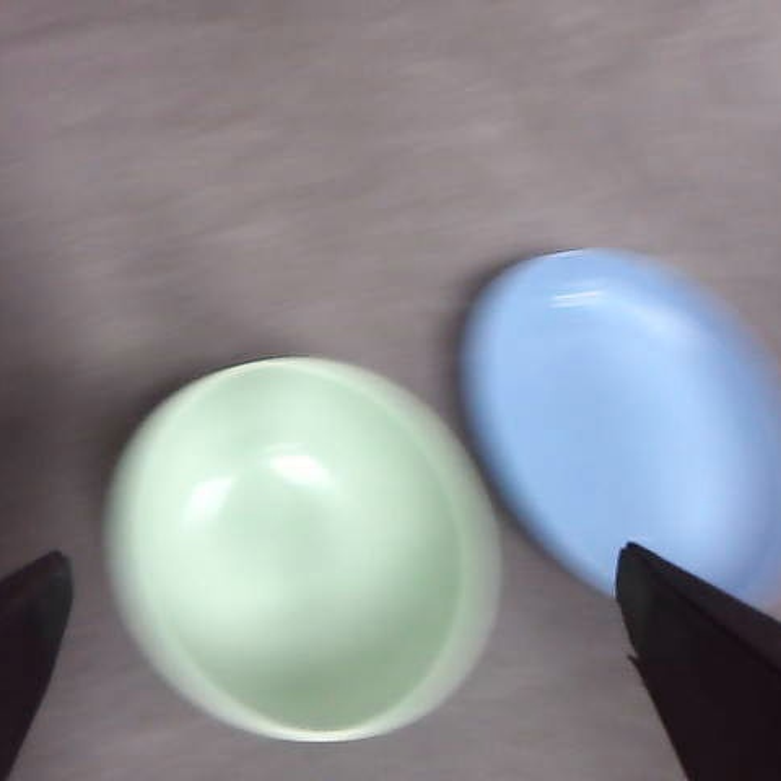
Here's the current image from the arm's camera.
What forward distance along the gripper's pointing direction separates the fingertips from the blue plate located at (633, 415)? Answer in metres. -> 0.267m in the pointing direction.
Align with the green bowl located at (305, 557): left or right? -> The answer is left.
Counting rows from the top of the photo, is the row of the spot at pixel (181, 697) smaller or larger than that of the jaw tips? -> The row number is larger for the spot at pixel (181, 697).
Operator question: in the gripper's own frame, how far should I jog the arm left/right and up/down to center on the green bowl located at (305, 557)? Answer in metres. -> Move 0.019m to the left and 0.100m down.
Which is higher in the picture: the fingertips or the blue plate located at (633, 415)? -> The blue plate located at (633, 415) is higher in the picture.
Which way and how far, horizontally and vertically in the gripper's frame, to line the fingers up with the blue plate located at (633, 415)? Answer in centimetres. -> Shift 15.4cm to the right and 8.2cm down.
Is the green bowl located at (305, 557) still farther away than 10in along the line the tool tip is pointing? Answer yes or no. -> no
